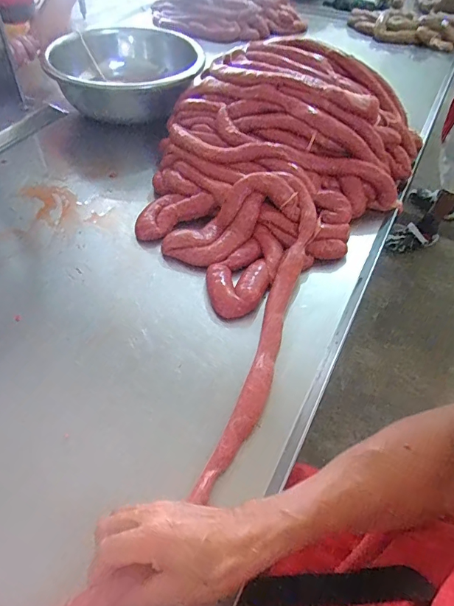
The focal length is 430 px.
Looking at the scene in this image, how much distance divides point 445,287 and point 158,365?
163.8cm

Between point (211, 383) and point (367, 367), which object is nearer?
point (211, 383)

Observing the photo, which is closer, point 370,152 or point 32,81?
point 370,152

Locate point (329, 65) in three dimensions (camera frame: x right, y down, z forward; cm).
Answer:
(19.3, -44.5, 80.4)

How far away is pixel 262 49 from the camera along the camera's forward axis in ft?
2.758

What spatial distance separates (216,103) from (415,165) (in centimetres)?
41.0

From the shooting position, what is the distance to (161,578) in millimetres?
333

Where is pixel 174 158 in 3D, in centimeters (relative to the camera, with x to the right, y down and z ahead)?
(-9.4, -25.9, 76.9)

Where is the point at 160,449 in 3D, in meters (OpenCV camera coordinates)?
(-0.086, 0.188, 0.553)

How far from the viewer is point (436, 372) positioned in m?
1.585

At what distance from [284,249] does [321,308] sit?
0.370 feet

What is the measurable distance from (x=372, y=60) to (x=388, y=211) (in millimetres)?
999

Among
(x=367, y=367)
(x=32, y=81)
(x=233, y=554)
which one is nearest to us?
(x=233, y=554)

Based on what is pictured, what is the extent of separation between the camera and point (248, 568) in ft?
1.104

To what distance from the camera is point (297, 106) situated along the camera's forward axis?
74.2cm

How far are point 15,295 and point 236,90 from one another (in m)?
0.527

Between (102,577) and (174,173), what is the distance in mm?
617

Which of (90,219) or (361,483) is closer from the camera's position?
(361,483)

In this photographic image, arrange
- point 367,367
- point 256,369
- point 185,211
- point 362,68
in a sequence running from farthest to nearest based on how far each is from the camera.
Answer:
point 367,367 > point 362,68 > point 185,211 > point 256,369

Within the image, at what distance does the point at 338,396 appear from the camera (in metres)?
1.414

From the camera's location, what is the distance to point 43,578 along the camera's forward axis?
0.485 metres

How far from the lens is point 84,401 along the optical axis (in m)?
0.555

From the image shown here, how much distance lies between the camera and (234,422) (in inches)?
19.20
